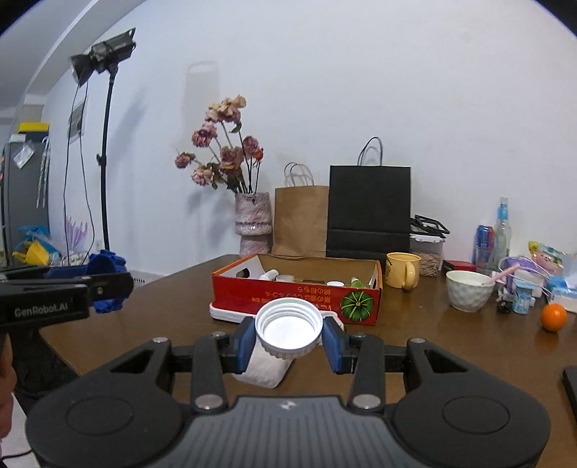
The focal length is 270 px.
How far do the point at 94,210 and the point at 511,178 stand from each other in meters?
2.270

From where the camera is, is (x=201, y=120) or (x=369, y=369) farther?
(x=201, y=120)

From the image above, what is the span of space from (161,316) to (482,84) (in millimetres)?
1191

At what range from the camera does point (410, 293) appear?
610 mm

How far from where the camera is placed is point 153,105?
3.684 ft

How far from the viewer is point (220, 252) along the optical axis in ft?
3.741

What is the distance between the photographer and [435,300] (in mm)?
565

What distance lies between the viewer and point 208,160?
105.6 cm

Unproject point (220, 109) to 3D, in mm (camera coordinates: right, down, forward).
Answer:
(-191, -418, 646)

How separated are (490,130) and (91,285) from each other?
105.5 cm

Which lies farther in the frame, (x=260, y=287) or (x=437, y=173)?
(x=437, y=173)

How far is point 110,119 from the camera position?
4.177 ft

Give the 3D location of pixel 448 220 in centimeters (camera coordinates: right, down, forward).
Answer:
(52.8, -13.1, 77.7)

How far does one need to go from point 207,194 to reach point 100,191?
97.7 centimetres

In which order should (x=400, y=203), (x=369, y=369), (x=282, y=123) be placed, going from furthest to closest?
(x=282, y=123), (x=400, y=203), (x=369, y=369)

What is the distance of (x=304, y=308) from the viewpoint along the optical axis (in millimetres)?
152

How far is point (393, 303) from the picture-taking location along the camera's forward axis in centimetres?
55.5

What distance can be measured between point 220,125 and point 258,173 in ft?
0.969

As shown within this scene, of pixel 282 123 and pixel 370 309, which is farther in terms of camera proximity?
pixel 282 123

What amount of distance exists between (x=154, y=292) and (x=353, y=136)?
31.01 inches

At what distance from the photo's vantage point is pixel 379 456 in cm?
3.8

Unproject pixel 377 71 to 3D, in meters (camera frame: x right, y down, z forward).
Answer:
(0.309, -0.665, 0.739)

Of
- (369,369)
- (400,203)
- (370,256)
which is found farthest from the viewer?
(370,256)
